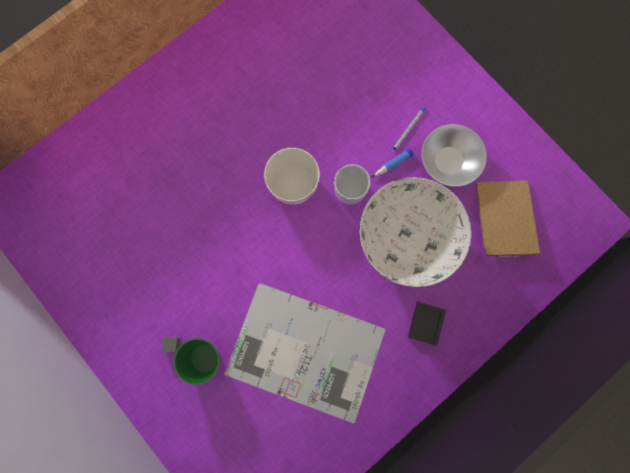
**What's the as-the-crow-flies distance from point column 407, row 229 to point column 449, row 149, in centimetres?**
21.3

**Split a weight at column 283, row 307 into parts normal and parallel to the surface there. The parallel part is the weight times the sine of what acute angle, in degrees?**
0

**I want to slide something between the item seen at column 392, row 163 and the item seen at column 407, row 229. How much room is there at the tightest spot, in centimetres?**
7.8

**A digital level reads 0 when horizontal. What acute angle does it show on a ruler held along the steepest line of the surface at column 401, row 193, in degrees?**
61

